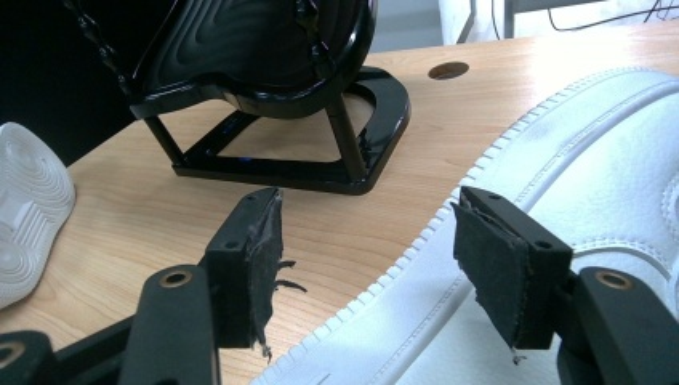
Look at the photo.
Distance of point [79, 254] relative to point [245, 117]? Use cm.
Somewhere around 25.0 cm.
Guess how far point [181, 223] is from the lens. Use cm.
Its depth is about 35.0 cm.
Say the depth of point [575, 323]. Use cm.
Roughly 6.5 cm.
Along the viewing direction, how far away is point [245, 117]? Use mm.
479 mm or so.
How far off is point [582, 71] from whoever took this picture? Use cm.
Maybe 35.2 cm.
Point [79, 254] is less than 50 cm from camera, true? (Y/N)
Y
